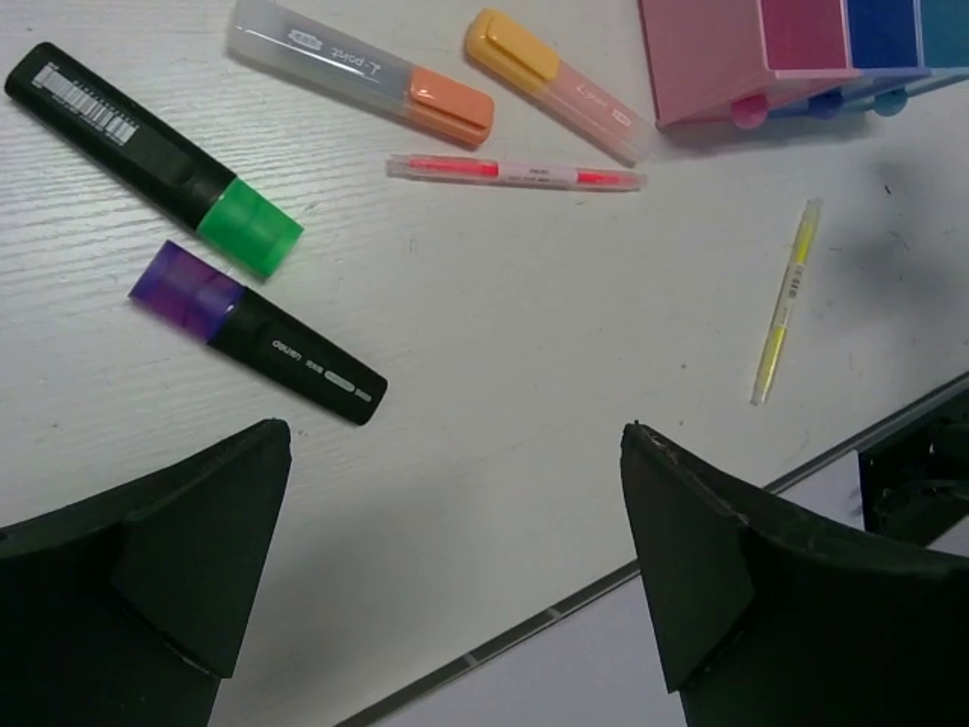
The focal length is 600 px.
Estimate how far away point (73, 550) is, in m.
0.072
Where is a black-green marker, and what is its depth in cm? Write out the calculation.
Position in the image: (68, 97)
Endpoints: (132, 185), (172, 130)
Size in the image = √((172 - 132)² + (185 - 130)²) = 68 px
Real size ≈ 2.5 cm
Distance from the camera = focal length × real size / size in the image = 600 × 2.5 / 68 = 22.1 cm
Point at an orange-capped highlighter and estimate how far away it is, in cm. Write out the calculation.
Position in the image: (274, 37)
Endpoints: (351, 96), (372, 47)
Size in the image = √((372 - 351)² + (96 - 47)²) = 53 px
Real size ≈ 2.2 cm
Distance from the camera = focal length × real size / size in the image = 600 × 2.2 / 53 = 24.9 cm
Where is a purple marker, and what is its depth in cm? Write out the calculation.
Position in the image: (179, 288)
Endpoints: (148, 268), (376, 406)
Size in the image = √((376 - 148)² + (406 - 268)²) = 267 px
Real size ≈ 10.3 cm
Distance from the camera = focal length × real size / size in the image = 600 × 10.3 / 267 = 23.1 cm
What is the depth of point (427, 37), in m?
0.278
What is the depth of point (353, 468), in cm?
26.8
